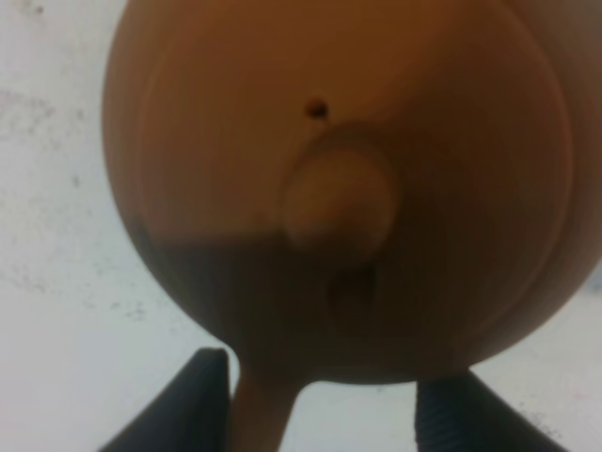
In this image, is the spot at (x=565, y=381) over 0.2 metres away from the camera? nope
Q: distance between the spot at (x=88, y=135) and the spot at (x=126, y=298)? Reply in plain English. Looks like 0.048 metres.
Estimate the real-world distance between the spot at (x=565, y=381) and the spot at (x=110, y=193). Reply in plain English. That's roughly 0.133 metres.
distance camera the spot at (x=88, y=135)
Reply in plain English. Maybe 0.153 metres.
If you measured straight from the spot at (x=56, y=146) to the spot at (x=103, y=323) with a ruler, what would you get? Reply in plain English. 0.054 metres
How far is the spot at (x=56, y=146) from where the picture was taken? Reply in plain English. It's about 0.156 metres away.
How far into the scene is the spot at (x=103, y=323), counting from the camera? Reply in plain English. Looks like 0.174 metres.
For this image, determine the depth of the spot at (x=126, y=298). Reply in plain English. Depth: 0.169 metres.
